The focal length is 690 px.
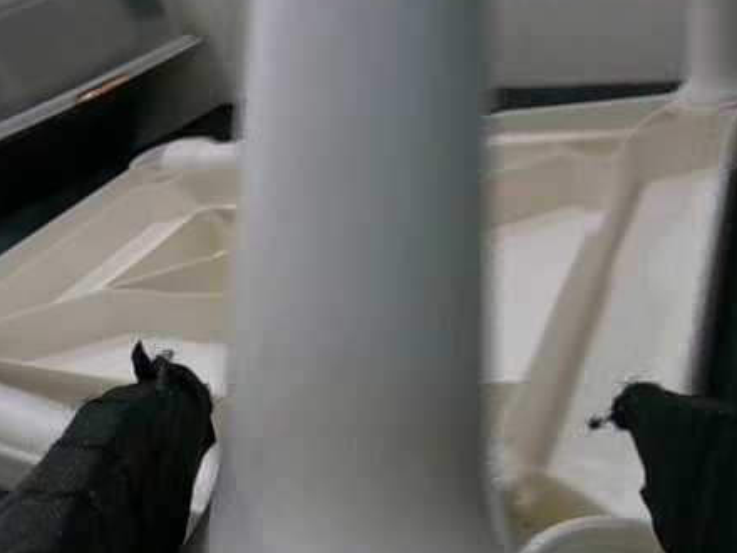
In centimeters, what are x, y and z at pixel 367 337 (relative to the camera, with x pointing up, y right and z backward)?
(-0.7, 0.0, -7.3)

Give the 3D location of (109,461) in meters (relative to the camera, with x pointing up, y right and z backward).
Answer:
(-0.019, -0.026, -0.069)

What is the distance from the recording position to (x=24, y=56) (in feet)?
2.132

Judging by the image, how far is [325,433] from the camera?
7.3cm

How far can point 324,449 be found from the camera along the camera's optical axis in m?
0.073

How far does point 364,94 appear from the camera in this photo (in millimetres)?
76

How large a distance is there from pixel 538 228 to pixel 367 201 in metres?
0.293

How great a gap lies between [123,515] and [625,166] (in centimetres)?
34.8

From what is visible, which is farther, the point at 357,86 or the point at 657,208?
the point at 657,208

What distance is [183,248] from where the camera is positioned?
17.33 inches

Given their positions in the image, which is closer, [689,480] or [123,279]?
[689,480]

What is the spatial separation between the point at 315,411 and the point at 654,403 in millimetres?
47

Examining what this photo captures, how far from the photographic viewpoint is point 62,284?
1.548 feet

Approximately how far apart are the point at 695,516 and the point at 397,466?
0.125ft

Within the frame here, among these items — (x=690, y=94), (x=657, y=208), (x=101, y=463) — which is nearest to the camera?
(x=101, y=463)

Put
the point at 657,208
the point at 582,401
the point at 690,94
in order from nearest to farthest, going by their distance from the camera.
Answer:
1. the point at 582,401
2. the point at 657,208
3. the point at 690,94

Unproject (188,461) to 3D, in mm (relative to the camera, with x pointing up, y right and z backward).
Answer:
(-22, -22, -82)

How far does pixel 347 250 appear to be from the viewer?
7.5 centimetres

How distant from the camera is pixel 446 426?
0.247ft

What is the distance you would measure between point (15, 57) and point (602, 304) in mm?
604

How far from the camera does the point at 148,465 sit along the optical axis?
7.3 cm

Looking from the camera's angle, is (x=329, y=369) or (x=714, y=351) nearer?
(x=329, y=369)

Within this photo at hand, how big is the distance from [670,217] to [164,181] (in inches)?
15.49
